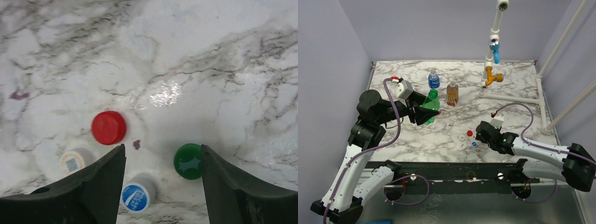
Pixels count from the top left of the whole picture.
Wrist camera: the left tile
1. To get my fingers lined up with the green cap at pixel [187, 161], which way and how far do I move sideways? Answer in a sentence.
Measured sideways from the fingers, the position of the green cap at pixel [187, 161] is 21mm to the right.
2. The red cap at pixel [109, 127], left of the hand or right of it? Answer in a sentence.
The side of the gripper that the red cap at pixel [109, 127] is on is the left.
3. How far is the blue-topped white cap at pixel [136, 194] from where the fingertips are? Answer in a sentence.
The straight-line distance between the gripper tips and the blue-topped white cap at pixel [136, 194] is 61mm.
